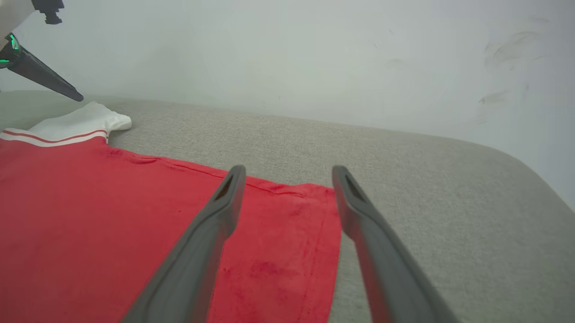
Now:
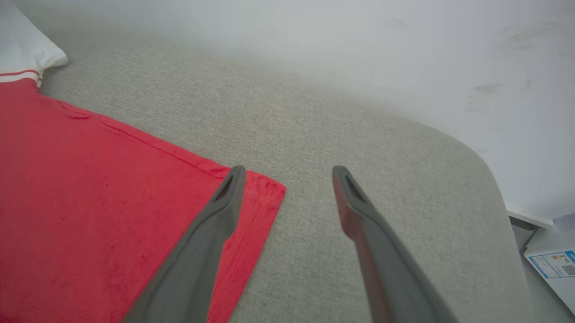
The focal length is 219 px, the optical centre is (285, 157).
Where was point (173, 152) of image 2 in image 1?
hidden
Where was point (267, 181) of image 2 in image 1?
[325, 190]
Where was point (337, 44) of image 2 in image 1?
[346, 88]
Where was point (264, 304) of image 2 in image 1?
[358, 307]
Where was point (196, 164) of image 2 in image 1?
[256, 185]
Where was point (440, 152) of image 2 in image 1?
[472, 154]
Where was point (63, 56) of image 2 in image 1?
[129, 121]
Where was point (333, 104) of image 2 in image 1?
[358, 130]
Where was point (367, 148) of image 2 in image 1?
[404, 157]
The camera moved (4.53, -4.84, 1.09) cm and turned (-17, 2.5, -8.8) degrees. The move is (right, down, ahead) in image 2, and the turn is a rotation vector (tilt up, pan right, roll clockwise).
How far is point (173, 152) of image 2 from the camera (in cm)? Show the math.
Same point in image 1: hidden, so can't triangulate
Estimated depth ≈ 20.8 cm
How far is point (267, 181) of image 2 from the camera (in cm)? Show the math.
Same point in image 1: (325, 190)
Lens distortion: small
With the camera's turn undone = (325, 190) rotated by (17, -2.5, 8.8) degrees = (315, 130)
Parallax in y = 130 - 181 = -51 px
Pixels from centre = 130 - 157 = -27 px
Depth = (focal length * move down - pixels from centre * move ahead) / parallax = (219 * (-4.84) - (-27) * 1.09) / (-51) = (-1059.96 - (-29.43)) / (-51) = -1030.53 / (-51) = 20.2 cm
